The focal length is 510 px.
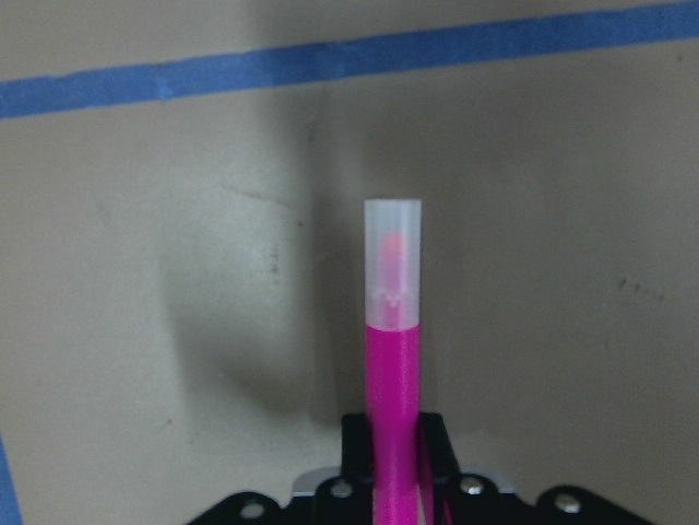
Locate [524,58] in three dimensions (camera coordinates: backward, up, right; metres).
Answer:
(-0.141, 0.057, 0.048)

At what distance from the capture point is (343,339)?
153 mm

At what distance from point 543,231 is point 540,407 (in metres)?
0.06

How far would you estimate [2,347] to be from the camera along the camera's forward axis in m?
0.15

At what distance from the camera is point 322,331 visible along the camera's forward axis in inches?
6.00

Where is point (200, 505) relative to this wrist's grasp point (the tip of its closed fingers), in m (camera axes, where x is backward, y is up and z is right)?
(-0.001, -0.019, -0.061)

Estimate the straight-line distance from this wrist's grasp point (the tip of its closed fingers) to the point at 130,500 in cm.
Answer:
8.5

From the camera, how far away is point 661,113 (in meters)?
0.14

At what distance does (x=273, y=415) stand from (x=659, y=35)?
15.7 cm

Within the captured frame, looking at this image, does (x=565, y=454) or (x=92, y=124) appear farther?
(x=565, y=454)

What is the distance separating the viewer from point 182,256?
0.483ft

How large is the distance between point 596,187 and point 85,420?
169 millimetres

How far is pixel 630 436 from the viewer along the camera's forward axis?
0.16 metres

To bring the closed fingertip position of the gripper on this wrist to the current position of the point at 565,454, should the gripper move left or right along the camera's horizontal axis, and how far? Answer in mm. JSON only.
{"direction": "right", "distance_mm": 56}

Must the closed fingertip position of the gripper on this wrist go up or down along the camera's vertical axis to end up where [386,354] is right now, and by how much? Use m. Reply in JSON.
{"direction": "up", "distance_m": 0.032}

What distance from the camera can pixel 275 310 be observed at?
0.495ft

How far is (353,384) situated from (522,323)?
5.5 centimetres

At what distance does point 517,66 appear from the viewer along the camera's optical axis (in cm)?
14.2

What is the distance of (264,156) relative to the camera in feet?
0.47

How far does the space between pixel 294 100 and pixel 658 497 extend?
0.561 feet

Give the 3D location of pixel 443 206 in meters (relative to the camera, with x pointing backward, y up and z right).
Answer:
(-0.147, 0.017, 0.027)

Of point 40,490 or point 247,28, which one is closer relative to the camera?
point 247,28

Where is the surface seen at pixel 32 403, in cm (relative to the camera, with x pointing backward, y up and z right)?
(-15.4, -4.2, -9.7)

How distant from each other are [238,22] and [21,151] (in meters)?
0.07
